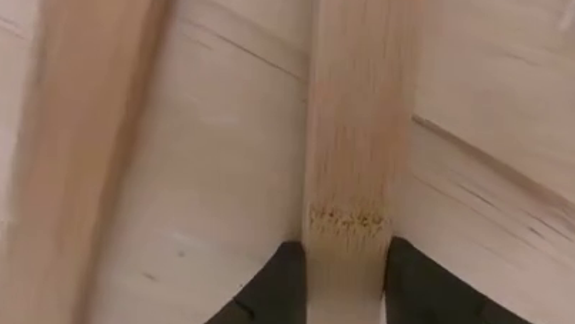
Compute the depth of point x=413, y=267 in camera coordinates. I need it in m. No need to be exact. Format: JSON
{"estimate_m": 0.09}

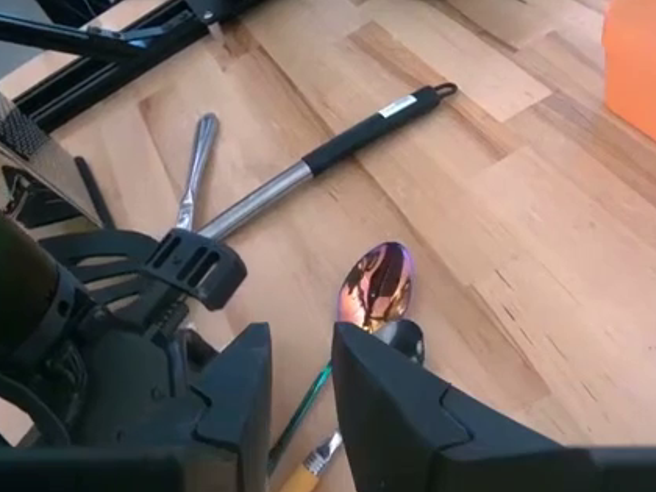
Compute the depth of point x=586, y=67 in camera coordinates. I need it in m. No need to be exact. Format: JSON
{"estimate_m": 0.38}

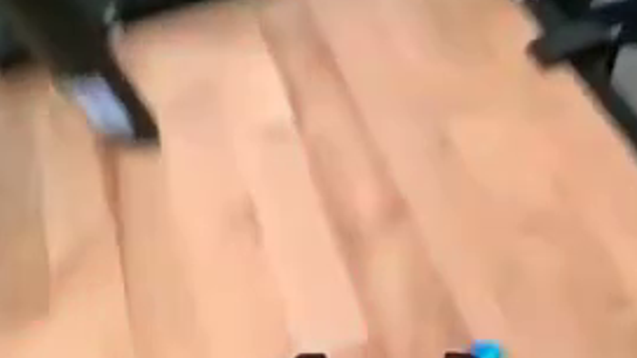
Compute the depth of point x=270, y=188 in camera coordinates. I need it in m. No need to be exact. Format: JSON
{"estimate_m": 0.51}

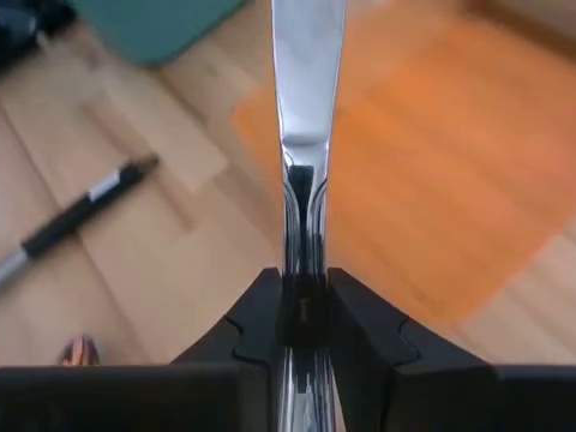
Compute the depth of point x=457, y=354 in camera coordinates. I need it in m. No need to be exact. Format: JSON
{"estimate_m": 0.06}

